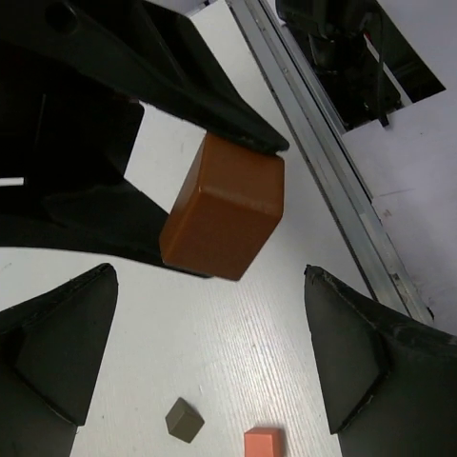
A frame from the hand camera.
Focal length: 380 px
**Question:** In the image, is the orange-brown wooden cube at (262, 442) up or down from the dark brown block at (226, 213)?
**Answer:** down

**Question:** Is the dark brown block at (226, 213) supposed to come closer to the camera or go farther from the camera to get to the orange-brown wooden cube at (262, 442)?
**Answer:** farther

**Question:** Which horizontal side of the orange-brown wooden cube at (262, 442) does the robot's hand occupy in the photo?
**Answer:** left

